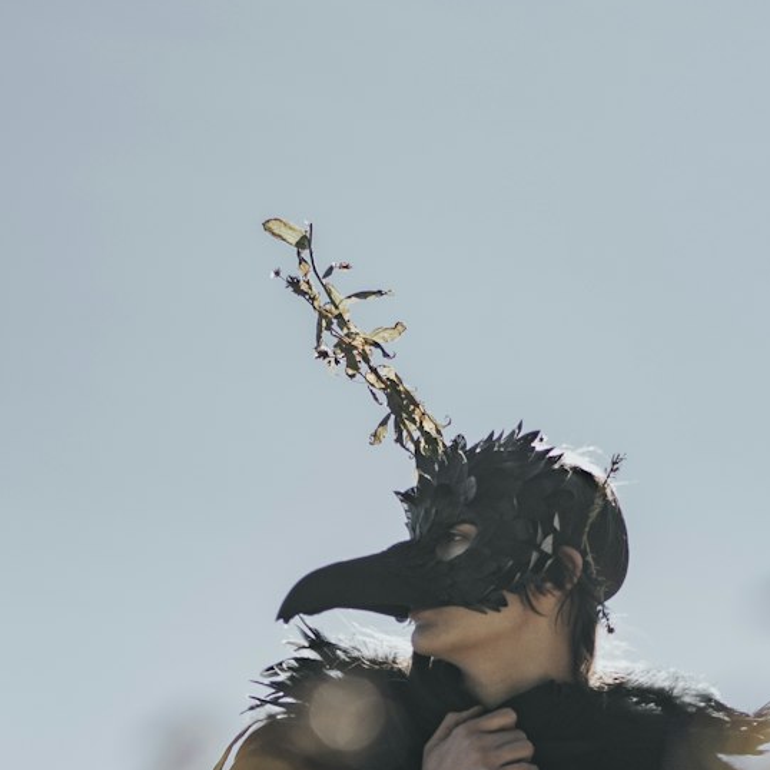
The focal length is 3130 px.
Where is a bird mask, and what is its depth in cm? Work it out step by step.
Location: (503, 540)
Edge pixels: (284, 600), (614, 493)
Span in the image = √((614 − 284)² + (600 − 493)²) = 347 px
Real span ≈ 29.9 cm
Distance from the camera = focal length × real span / span in the image = 3130 × 29.9 / 347 = 269.7 cm
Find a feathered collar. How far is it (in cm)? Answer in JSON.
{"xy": [537, 702], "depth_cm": 266.6}
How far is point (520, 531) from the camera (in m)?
2.684
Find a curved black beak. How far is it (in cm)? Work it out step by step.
Location: (368, 586)
Edge pixels: (279, 604), (445, 570)
Span in the image = √((445 − 279)² + (604 − 570)²) = 169 px
Real span ≈ 14.3 cm
Distance from the camera = focal length × real span / span in the image = 3130 × 14.3 / 169 = 264.8 cm
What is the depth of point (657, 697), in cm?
268.2
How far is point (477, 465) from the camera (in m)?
2.728
